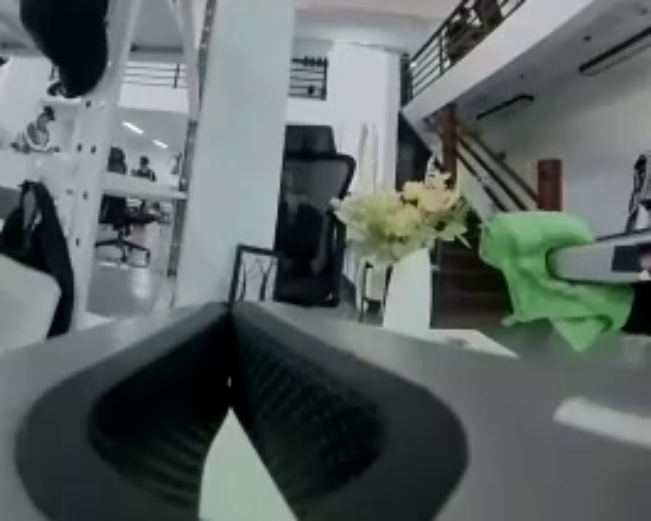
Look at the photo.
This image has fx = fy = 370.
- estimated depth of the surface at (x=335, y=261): 5.7 ft
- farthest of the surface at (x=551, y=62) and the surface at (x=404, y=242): the surface at (x=551, y=62)
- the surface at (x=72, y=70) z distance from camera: 1.1 ft
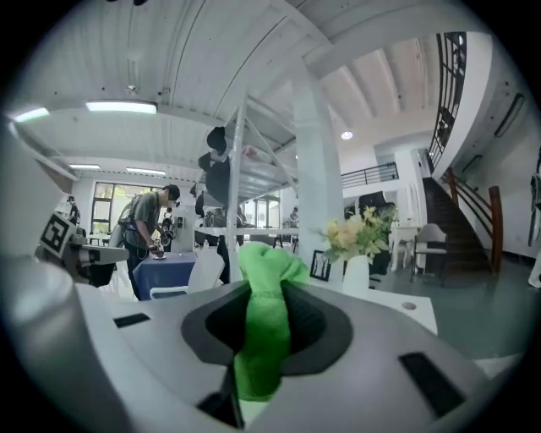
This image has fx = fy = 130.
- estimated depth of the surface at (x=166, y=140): 6.6 ft
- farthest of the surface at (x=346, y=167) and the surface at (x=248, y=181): the surface at (x=346, y=167)
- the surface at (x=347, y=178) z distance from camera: 17.8 ft
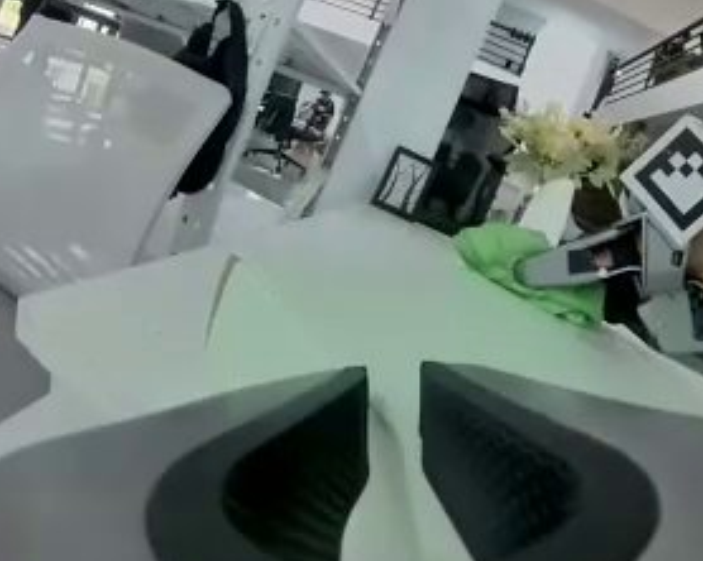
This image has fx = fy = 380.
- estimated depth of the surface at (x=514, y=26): 16.5 ft
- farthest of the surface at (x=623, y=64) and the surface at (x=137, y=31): the surface at (x=623, y=64)
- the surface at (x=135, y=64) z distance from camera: 1.4 ft
